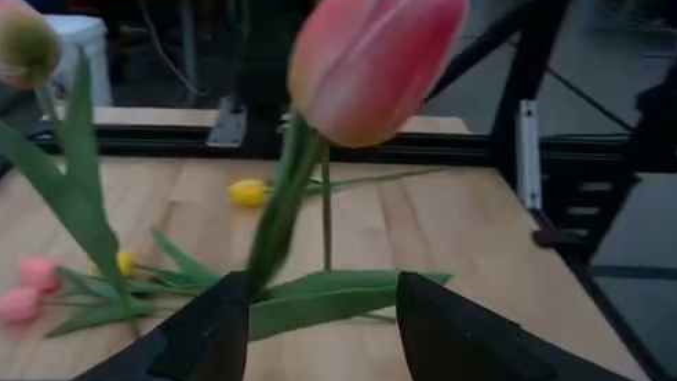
fingertips → the pink tulip at (375, 49): 6 centimeters
